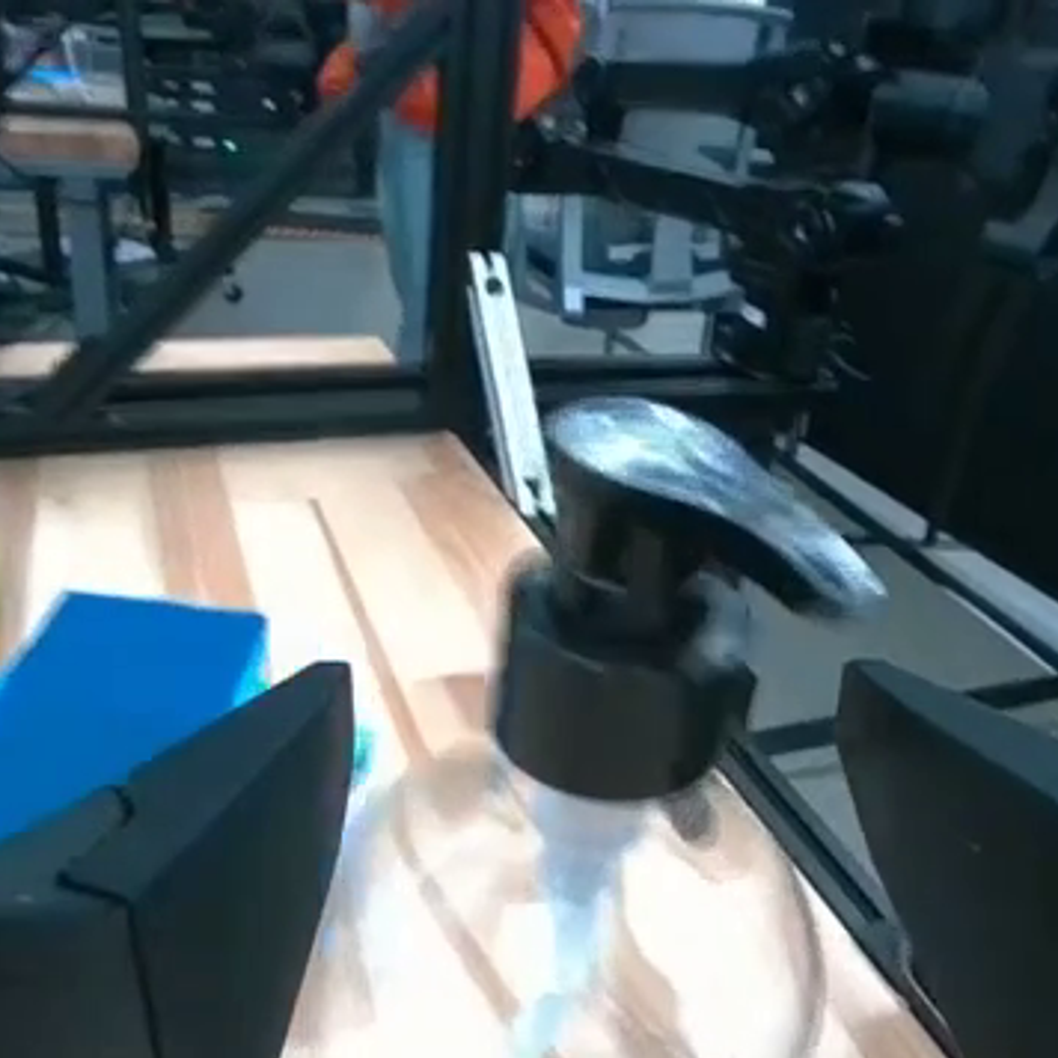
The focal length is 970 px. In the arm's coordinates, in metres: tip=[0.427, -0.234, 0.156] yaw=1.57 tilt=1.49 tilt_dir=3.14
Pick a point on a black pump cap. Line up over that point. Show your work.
Black pump cap: pixel (637, 631)
Going straight down, the gripper lands at: (603, 711)
Offset right in the image ~ 0.003 m
Offset up in the image ~ 0.000 m
Image right, in the arm's axes = (cos(yaw), sin(yaw)) = (cos(1.57), sin(1.57)) = (0.001, 1.000)
Image up, in the arm's axes = (-sin(yaw), cos(yaw)) = (-1.000, 0.001)
Move = offset right * image right + offset up * image up = 0.003 * (0.001, 1.000) + 0.000 * (-1.000, 0.001) = (0.000, 0.003) m
New position = tip + move = (0.427, -0.234) + (0.000, 0.003) = (0.427, -0.231) m
Distance to move = sqrt(0.000**2 + 0.003**2) = 0.003 m
Already lined up (within 0.02 m)? 0.003 < 0.02, so yes
